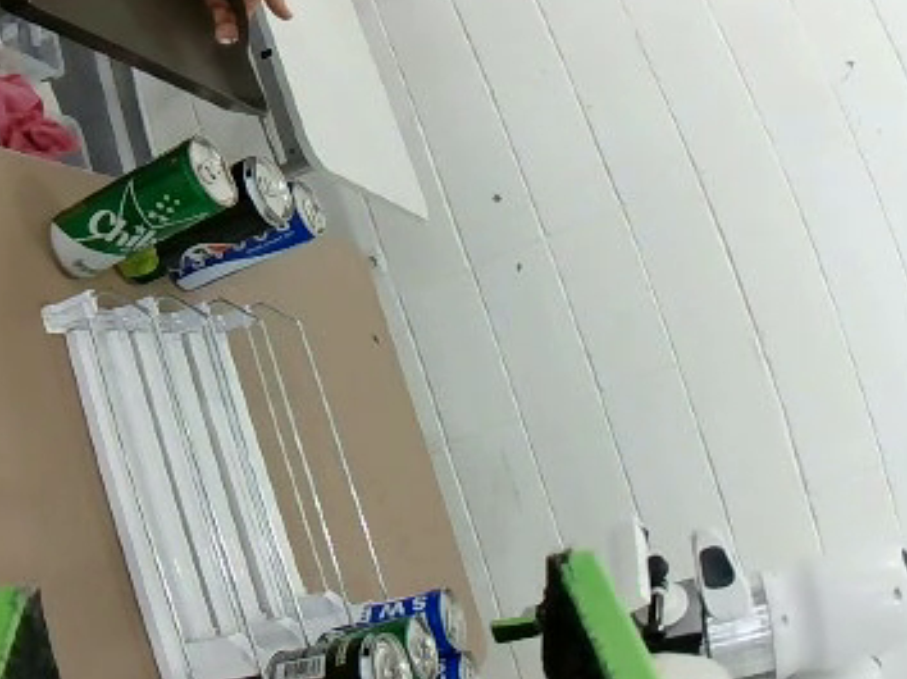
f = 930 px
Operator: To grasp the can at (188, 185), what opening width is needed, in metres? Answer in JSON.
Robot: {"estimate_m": 0.047}
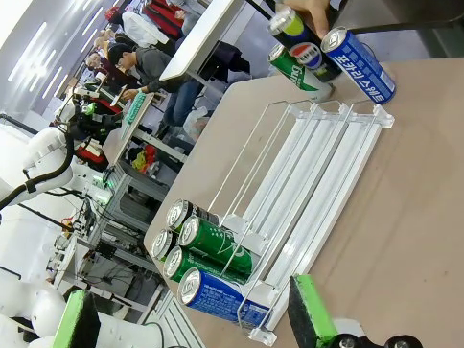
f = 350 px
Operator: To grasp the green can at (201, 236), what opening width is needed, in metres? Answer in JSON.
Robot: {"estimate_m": 0.047}
